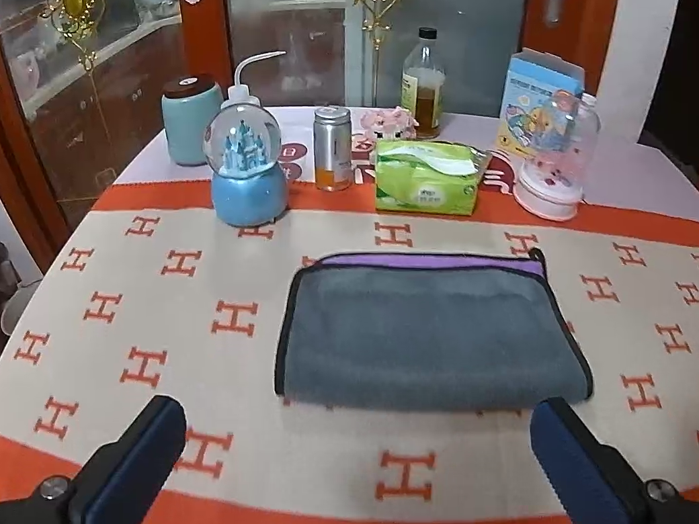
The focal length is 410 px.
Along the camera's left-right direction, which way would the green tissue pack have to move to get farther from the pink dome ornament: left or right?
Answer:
left
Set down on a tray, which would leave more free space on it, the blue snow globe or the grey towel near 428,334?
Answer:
the blue snow globe
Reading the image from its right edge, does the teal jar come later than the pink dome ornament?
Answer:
yes
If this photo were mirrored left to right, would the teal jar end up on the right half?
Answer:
yes
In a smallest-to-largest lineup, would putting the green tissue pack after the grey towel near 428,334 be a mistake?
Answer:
yes
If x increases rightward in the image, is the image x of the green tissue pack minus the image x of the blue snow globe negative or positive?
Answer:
positive
